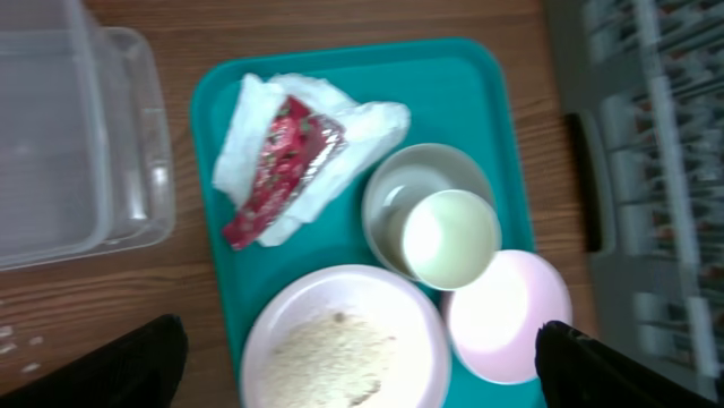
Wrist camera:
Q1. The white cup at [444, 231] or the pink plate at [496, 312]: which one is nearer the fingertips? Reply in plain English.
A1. Looking at the white cup at [444, 231] and the pink plate at [496, 312], the one closer to the robot's fingers is the white cup.

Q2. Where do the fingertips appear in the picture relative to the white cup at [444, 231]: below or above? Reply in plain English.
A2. The fingertips appear below the white cup at [444, 231] in the picture.

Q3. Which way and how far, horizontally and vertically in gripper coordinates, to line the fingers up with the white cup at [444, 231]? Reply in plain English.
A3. To line the gripper up with the white cup at [444, 231] in its own frame, it should move 2.4 inches to the right and 2.8 inches down.

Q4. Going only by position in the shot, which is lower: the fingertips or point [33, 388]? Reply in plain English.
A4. In the shot, point [33, 388] appears lower than the fingertips.

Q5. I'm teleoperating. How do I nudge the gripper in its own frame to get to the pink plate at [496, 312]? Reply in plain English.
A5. In the gripper's frame, the offset from the fingertips to the pink plate at [496, 312] is 5.2 inches to the right, 7.4 inches down and 8.4 inches forward.

